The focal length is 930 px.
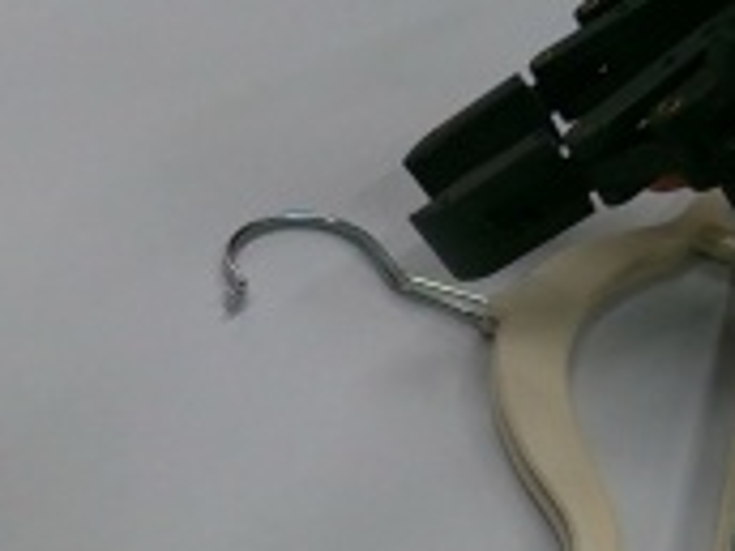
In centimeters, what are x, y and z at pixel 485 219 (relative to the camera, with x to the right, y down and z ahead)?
(2.8, -1.3, 23.8)

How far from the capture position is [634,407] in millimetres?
253

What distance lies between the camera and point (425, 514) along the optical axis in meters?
0.21

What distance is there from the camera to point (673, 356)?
0.27 m

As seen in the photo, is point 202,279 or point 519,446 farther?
point 202,279

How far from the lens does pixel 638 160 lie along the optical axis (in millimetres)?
220

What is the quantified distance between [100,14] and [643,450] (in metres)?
0.28

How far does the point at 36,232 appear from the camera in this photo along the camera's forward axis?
10.51 inches

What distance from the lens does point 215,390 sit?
9.11 inches

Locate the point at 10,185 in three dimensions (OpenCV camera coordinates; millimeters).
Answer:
(-112, -28, 283)

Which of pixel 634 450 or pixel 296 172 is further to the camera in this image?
pixel 296 172

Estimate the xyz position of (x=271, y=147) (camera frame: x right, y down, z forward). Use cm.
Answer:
(-3.4, -4.4, 32.5)

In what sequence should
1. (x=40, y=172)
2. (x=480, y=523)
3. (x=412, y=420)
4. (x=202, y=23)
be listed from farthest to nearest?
1. (x=202, y=23)
2. (x=40, y=172)
3. (x=412, y=420)
4. (x=480, y=523)

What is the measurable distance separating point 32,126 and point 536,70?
0.17 m

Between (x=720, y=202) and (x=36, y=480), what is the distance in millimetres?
242

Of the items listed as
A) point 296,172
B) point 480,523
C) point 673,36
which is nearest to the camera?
point 480,523

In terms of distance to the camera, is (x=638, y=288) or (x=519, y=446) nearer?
(x=519, y=446)

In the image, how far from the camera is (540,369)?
0.25 meters

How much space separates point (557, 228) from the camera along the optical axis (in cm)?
23.9

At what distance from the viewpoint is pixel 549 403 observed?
0.789ft

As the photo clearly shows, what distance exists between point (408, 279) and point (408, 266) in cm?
1.3

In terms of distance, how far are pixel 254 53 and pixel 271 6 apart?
4.5 centimetres

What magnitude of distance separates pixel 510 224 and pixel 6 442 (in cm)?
13.3
